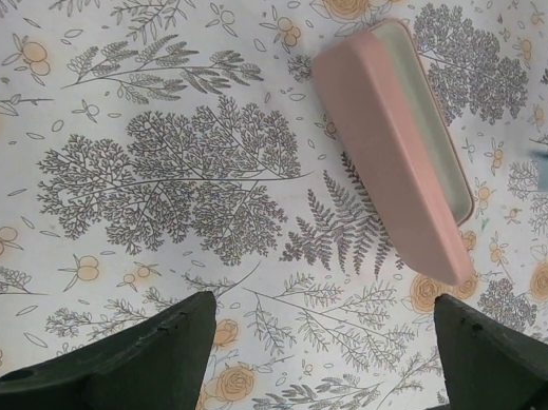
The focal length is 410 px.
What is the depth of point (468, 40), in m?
0.327
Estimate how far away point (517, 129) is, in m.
0.366
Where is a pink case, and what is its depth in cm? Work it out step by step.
Pixel: (360, 91)
Edges: (339, 43), (455, 283)
Span in the image = sqrt((455 - 339)**2 + (283 - 43)**2) = 267 px
True span ~ 15.6 cm
Distance from the camera = focal length * true span / span in the image = 410 * 15.6 / 267 = 24.0 cm
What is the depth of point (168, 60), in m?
0.240
